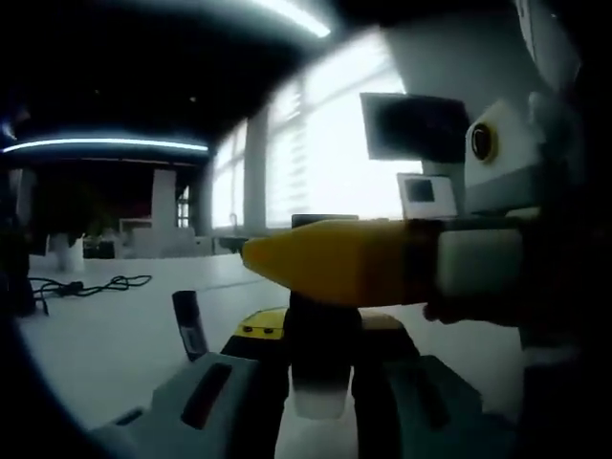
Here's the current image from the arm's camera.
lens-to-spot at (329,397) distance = 8.1 cm
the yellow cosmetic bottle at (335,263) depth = 5.7 cm
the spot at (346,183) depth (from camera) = 158.4 cm
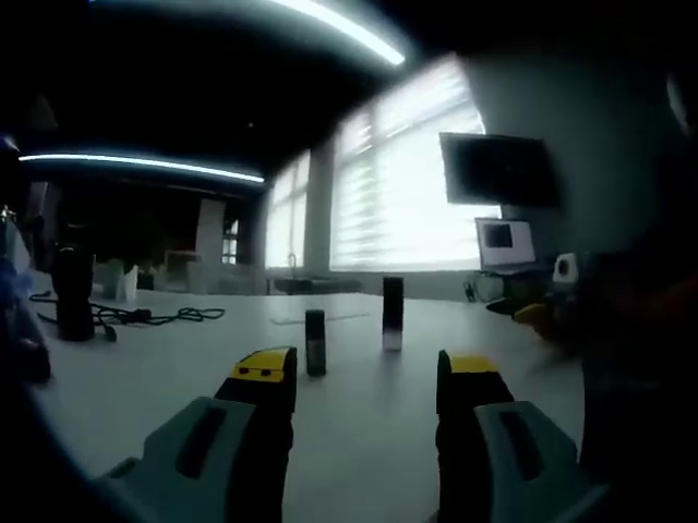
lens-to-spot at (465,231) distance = 138.6 cm
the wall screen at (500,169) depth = 89.2 cm
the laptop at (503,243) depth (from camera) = 95.3 cm
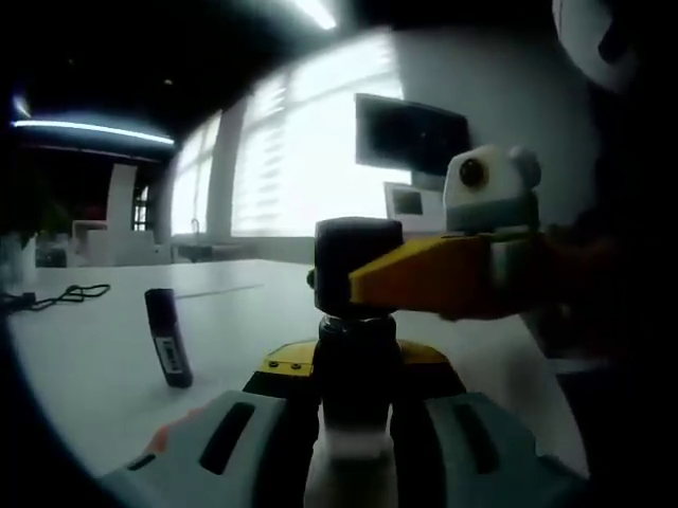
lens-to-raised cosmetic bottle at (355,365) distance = 8.5 cm
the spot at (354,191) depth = 146.8 cm
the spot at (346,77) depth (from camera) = 147.3 cm
